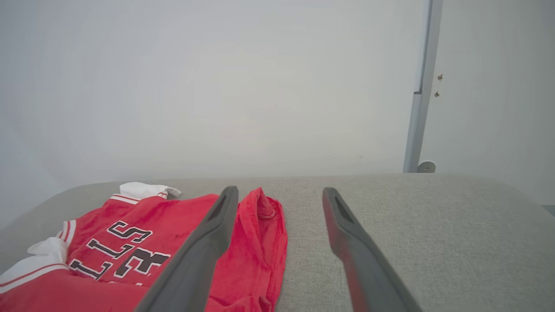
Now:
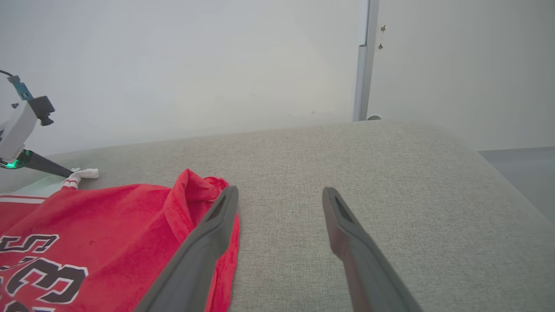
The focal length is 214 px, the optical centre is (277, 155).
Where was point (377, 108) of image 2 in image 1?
[430, 155]
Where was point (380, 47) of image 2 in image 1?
[436, 94]
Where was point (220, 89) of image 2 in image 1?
[268, 129]
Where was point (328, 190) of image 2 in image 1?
on the gripper
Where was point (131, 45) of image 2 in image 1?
[193, 88]
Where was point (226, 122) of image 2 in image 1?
[271, 161]
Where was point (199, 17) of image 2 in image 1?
[256, 66]
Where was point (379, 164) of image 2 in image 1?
[447, 235]
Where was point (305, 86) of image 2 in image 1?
[354, 131]
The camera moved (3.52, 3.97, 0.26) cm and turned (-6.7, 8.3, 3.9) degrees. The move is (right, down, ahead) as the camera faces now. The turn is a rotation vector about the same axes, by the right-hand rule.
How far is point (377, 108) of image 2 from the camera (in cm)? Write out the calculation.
In image 1: (430, 155)
Lens distortion: small
Corrected for the turn = (430, 155) rotated by (6.7, -8.3, -3.9) degrees = (387, 122)
Parallax in y = 122 - 108 = 14 px
Pixels from centre = 122 - 155 = -33 px
Depth = (focal length × move down - pixels from centre × move ahead) / parallax = (214 × 3.97 - (-33) × 0.26) / 14 = (849.58 - (-8.58)) / 14 = 858.16 / 14 = 61.3 cm
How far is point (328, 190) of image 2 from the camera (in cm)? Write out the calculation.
In image 1: it moves with the camera, so can't triangulate
Depth ≈ 9.9 cm
